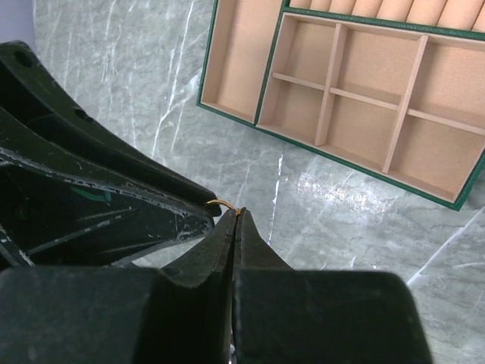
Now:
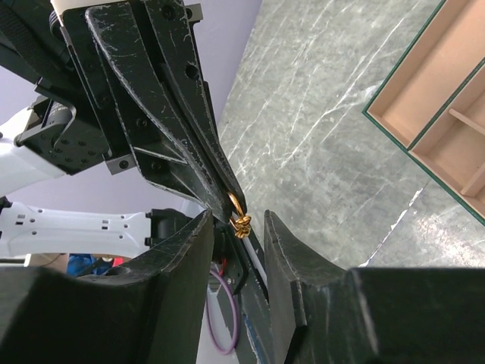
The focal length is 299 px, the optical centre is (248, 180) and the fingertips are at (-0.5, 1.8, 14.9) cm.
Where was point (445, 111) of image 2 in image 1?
[270, 77]
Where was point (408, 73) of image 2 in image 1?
[221, 52]
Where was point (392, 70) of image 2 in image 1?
[206, 55]
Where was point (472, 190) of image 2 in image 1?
[322, 138]
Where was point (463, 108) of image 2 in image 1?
[282, 69]
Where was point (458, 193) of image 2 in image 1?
[312, 146]
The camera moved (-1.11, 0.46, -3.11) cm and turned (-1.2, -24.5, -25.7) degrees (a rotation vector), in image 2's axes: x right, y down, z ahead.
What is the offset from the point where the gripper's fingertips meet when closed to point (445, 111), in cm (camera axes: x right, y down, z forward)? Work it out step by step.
In image 1: (270, 77)
Lens distortion: small, but there's too little parallax to triangulate reliably
Depth by eye ≈ 21.9 cm
Right of the camera ≈ 14.7 cm
Down from the camera ≈ -5.1 cm
From the fingertips = (right, down, depth) − fingertips = (14.7, -5.1, 21.9) − (-0.5, 1.8, 14.9) = (15.2, -6.9, 7.0) cm
Would the fingertips close on that exact spot? no
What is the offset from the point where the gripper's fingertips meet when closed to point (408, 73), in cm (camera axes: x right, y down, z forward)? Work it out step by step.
In image 1: (221, 52)
Lens distortion: small, but there's too little parallax to triangulate reliably
Depth by eye ≈ 26.6 cm
Right of the camera ≈ 14.5 cm
Down from the camera ≈ -9.7 cm
From the fingertips = (right, down, depth) − fingertips = (14.5, -9.7, 26.6) − (-0.5, 1.8, 14.9) = (15.0, -11.5, 11.7) cm
Would the fingertips close on that exact spot? no
